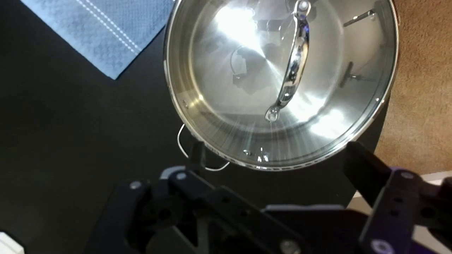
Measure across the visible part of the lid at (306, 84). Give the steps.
Actual span ≈ 24.0 cm
Opposite edges: (168, 84), (389, 84)
Span in pixels = 389 - 168 = 221 px
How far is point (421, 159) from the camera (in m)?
1.24
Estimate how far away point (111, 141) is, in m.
0.42
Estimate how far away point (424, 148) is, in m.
1.22
